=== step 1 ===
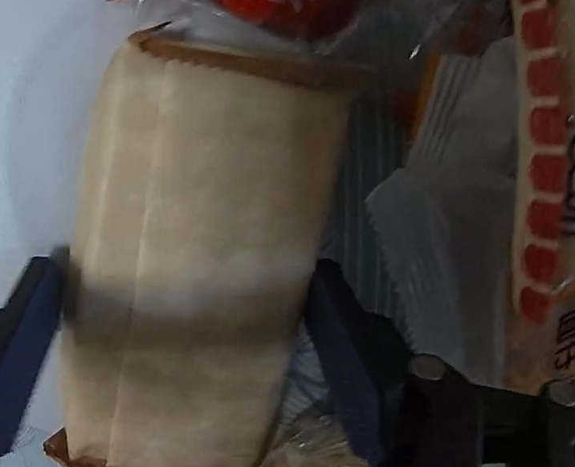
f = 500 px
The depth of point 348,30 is 0.095 metres.
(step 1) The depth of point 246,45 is 0.094 metres.
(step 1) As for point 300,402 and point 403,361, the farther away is point 300,402.
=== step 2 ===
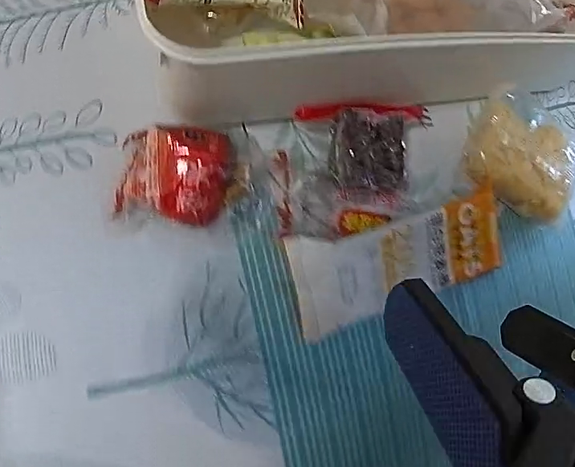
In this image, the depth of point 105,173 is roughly 0.238 metres.
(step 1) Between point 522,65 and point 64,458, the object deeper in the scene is point 64,458.
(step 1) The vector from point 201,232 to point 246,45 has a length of 0.040 metres.
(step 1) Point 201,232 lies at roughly 0.105 metres from the camera.
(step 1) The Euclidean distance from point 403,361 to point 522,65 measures 0.055 metres.
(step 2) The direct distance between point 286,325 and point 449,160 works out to 0.139 metres.
